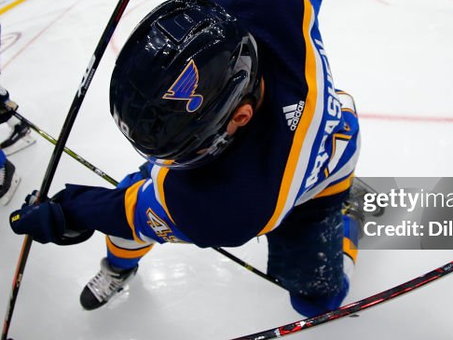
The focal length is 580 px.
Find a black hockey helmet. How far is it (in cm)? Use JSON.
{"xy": [183, 81], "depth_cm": 95.5}
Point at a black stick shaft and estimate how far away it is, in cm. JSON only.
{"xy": [67, 133], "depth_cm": 162.7}
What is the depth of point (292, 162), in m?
1.110
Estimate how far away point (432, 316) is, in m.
1.561
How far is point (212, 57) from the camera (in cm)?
97.8
